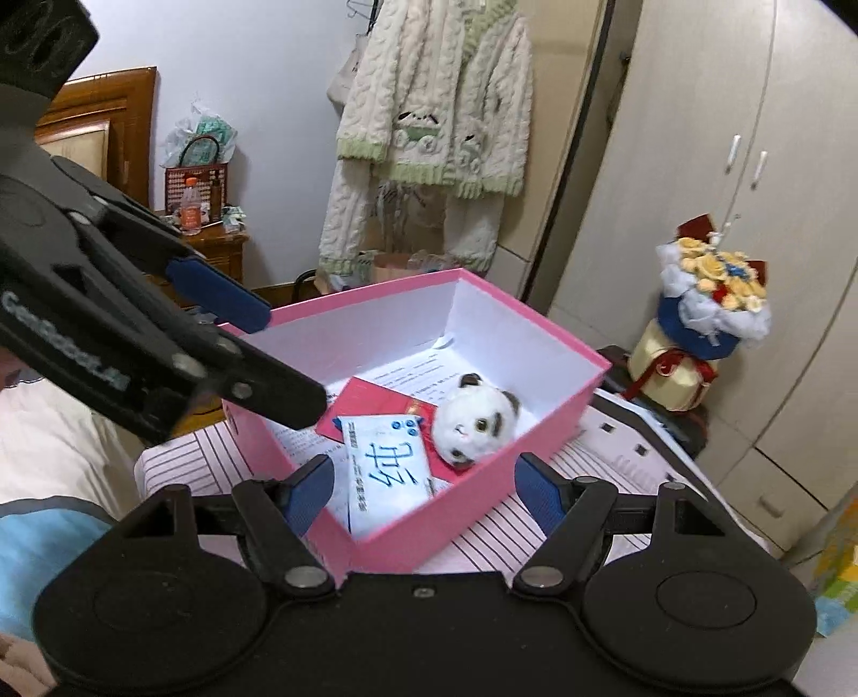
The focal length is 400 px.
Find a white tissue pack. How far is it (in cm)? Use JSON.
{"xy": [389, 472], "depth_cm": 30.9}
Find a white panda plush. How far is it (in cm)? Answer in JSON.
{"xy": [472, 424], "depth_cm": 32.1}
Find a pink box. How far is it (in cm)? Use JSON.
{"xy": [557, 413], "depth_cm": 28.7}
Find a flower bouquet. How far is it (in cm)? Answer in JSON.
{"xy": [708, 301], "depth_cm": 55.9}
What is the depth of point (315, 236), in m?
1.608
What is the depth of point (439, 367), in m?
0.469
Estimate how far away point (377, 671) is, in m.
0.038
